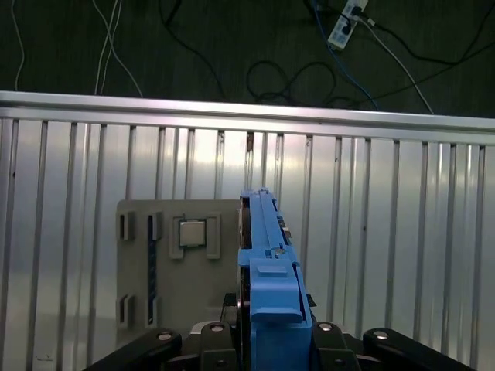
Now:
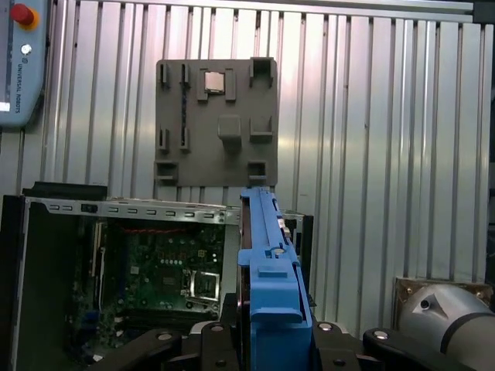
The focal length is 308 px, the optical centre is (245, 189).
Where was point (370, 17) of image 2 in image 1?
[395, 139]
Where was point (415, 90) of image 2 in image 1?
[452, 233]
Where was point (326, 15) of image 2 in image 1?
[339, 136]
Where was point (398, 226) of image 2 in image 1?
out of view
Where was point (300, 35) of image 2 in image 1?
[305, 159]
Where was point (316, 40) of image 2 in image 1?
[326, 169]
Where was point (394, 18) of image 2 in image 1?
[425, 141]
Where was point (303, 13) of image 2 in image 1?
[309, 135]
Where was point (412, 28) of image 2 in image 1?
[449, 149]
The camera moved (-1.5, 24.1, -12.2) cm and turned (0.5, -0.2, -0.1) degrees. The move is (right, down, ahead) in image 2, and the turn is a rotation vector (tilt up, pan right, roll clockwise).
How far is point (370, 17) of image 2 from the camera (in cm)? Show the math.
In image 1: (395, 139)
Lens distortion: small
Without the rotation = (395, 139) rotated by (-0.5, 0.2, 0.1) degrees = (396, 142)
Disparity in y = 142 - 17 = 125 px
Pixels from centre = 142 - 189 = -47 px
Depth = (focal length * move down - pixels from centre * move ahead) / disparity = (308 * 24.1 - (-47) * (-12.2)) / 125 = (7422.8 - 573.4) / 125 = 6849.4 / 125 = 54.8 cm
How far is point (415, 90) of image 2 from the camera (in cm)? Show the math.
In image 1: (452, 233)
Lens distortion: small
Without the rotation = (452, 233) rotated by (-0.5, 0.2, 0.1) degrees = (454, 236)
Disparity in y = 236 - 90 = 146 px
Pixels from centre = 236 - 189 = 47 px
Depth = (focal length * move down - pixels from centre * move ahead) / disparity = (308 * 24.1 - 47 * (-12.2)) / 146 = (7422.8 - (-573.4)) / 146 = 7996.2 / 146 = 54.8 cm
